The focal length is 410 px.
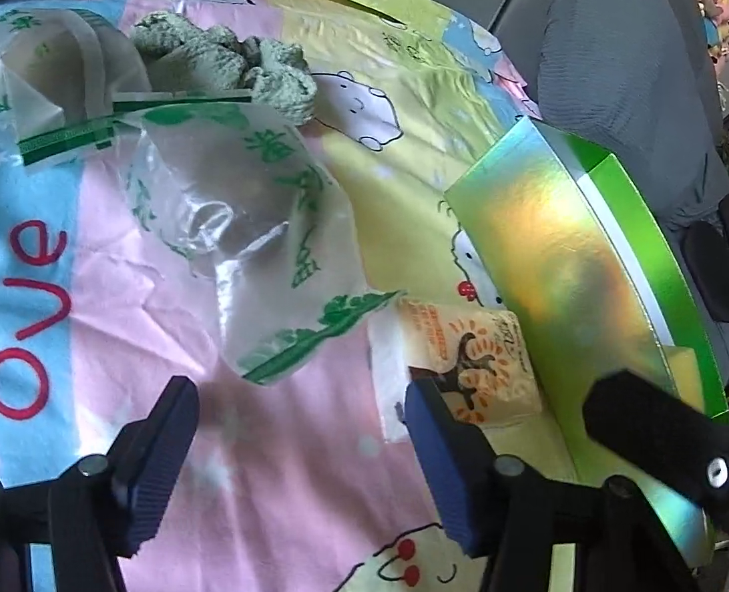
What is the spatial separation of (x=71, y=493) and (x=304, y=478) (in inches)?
3.06

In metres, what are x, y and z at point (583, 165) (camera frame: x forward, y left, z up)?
(0.298, -0.188, 0.106)

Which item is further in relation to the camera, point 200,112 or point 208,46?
point 208,46

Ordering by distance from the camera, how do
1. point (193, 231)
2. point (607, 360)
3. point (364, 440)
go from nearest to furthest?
point (193, 231), point (364, 440), point (607, 360)

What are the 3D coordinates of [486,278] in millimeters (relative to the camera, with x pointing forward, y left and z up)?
(224, -69, 9)

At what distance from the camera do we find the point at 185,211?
100mm

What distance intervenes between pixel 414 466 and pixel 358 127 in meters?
0.19

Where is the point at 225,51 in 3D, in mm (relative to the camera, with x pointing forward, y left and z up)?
(164, 64, 119)

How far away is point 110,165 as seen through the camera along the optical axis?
13.8 centimetres

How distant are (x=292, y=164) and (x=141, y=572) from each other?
0.13 meters

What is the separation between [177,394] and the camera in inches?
3.95

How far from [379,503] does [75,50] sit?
0.625 ft

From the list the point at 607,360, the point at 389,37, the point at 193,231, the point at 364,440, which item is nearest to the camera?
the point at 193,231

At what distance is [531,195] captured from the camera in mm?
190

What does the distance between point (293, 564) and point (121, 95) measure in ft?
0.56

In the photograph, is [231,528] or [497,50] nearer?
[231,528]

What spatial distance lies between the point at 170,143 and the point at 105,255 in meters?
0.05

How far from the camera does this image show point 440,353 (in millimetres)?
148

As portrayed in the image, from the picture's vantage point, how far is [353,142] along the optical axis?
0.22 m

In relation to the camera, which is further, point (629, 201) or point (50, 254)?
point (629, 201)

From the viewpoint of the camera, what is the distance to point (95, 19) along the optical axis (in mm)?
102

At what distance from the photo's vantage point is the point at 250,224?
10.3 centimetres

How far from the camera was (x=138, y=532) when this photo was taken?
0.214 ft
